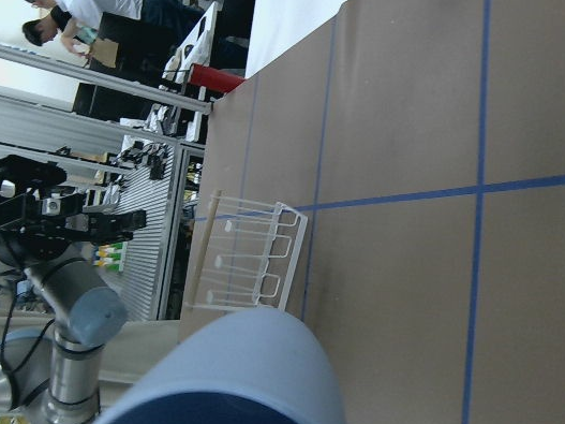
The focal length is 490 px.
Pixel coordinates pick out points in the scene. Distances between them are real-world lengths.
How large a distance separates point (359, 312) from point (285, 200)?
31.6 centimetres

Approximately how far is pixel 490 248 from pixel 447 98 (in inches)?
8.66

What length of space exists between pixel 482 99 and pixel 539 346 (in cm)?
29.2

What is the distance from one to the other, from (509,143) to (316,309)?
0.433 m

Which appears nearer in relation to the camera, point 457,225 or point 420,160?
point 457,225

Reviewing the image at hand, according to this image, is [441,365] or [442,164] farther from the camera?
[442,164]

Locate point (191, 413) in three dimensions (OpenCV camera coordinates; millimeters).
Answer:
(-30, 67, 168)

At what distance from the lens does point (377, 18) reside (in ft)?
2.668

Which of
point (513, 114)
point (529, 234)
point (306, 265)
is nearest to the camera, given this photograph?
point (529, 234)

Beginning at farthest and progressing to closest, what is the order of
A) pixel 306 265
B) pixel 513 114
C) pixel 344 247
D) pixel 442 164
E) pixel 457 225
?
pixel 306 265 → pixel 344 247 → pixel 442 164 → pixel 457 225 → pixel 513 114

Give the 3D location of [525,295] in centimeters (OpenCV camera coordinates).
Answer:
(24.2, 8.3, 48.5)

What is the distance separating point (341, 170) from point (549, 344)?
460 mm

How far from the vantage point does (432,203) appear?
63.9 centimetres

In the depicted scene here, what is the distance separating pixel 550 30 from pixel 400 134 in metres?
0.253

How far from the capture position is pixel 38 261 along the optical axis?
27.02 inches

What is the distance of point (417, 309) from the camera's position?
2.061ft

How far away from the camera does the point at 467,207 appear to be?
0.580 metres

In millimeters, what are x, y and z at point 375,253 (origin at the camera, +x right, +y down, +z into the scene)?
(138, 62, 729)

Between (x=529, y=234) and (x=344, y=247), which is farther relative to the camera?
(x=344, y=247)

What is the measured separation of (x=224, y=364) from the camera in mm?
130

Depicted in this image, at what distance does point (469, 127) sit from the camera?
0.601 metres

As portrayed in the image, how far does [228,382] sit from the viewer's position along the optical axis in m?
0.121

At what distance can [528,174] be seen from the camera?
20.01 inches
